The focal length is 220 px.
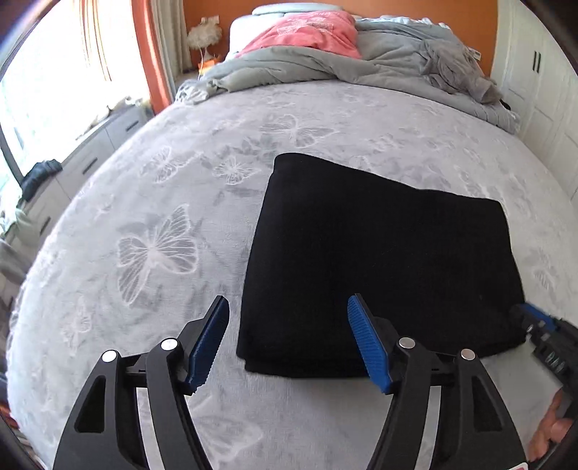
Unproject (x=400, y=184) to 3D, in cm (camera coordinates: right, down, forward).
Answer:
(12.0, -6.3, 21.8)

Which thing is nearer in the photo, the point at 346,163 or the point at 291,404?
the point at 291,404

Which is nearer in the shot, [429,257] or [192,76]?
[429,257]

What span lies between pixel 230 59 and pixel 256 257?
979 millimetres

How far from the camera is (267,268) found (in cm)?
14.9

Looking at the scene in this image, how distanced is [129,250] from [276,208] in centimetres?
20.0

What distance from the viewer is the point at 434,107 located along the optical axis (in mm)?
609

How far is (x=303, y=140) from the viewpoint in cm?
37.1

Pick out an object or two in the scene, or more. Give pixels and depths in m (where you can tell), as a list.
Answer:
- pink pillow (306, 33)
- pants (379, 260): 0.166 m
- crumpled grey duvet (306, 69): 0.654 m
- grey butterfly blanket (155, 249): 0.231 m

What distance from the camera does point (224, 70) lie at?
0.659 m

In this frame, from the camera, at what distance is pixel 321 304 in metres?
0.136

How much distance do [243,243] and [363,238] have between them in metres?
0.124

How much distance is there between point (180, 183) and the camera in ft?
1.005

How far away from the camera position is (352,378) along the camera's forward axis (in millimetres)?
150

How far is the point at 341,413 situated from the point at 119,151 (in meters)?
0.683

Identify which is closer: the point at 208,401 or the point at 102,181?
the point at 208,401

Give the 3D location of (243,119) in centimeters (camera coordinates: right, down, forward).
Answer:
(-10.6, -28.0, 44.6)

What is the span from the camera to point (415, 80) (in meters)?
0.721
